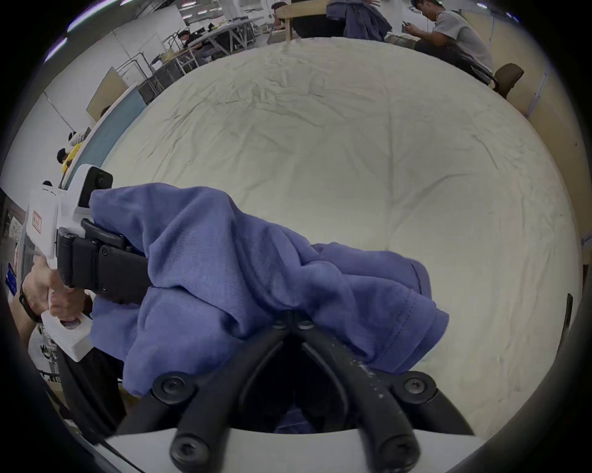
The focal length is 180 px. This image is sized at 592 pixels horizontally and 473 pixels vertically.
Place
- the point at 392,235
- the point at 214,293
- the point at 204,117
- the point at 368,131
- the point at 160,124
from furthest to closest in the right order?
the point at 160,124 > the point at 204,117 > the point at 368,131 > the point at 392,235 > the point at 214,293

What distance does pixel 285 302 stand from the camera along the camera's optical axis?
9.0 centimetres

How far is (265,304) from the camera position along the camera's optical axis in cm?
9.1

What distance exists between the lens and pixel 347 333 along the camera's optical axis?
79 millimetres

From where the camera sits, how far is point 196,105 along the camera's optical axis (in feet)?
0.89

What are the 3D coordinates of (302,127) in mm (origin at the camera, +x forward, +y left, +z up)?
(171, -7, 123)

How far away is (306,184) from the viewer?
143 millimetres

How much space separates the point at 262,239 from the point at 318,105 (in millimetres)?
197

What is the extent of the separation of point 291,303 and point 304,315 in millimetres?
10

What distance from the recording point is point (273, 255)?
0.09 meters

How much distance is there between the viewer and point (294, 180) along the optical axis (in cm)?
14.7

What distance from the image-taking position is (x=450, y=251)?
0.336 feet

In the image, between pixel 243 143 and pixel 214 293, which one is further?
pixel 243 143

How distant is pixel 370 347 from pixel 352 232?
7.8 cm

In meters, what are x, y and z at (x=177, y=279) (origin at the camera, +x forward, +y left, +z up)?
(0.086, 0.070, -0.025)

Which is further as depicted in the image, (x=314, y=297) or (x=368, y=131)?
(x=368, y=131)

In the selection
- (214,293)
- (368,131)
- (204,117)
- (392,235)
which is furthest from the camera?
(204,117)

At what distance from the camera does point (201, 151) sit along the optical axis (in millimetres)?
191

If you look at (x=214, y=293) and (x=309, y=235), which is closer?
(x=214, y=293)

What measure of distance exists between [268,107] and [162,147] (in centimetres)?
21.1

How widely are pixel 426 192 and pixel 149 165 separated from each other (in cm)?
40.0

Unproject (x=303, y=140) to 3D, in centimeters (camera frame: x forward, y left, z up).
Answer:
(16.2, -0.8, 9.9)

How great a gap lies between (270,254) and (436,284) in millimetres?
120
